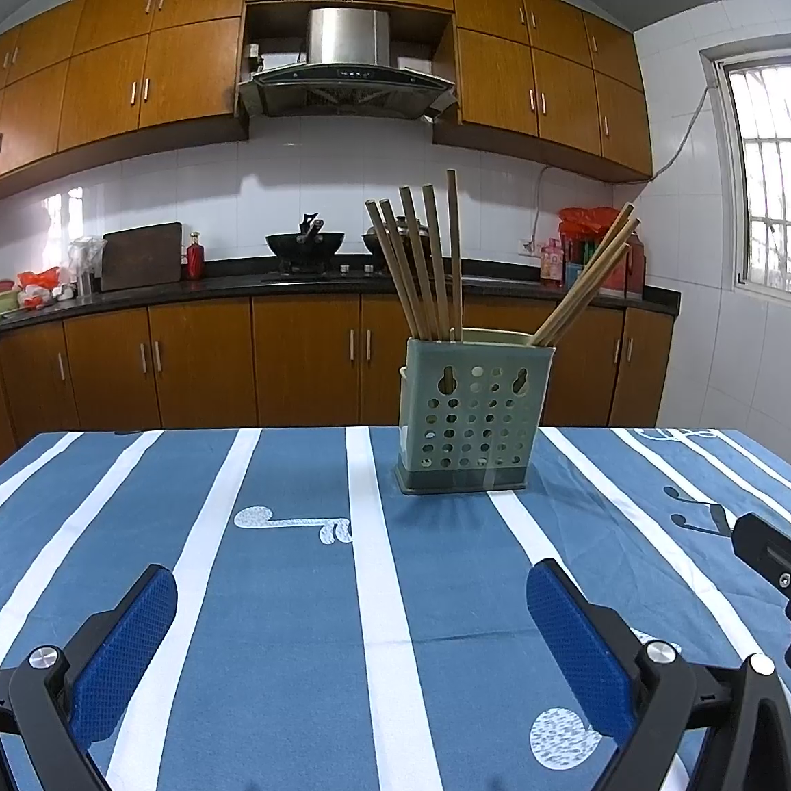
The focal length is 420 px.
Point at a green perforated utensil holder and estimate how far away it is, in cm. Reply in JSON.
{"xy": [473, 397], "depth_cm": 35.0}
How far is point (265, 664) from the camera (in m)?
0.21
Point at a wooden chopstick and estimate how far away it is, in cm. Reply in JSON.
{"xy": [378, 226], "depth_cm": 26.2}
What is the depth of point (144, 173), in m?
1.55
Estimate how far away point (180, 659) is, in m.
0.21
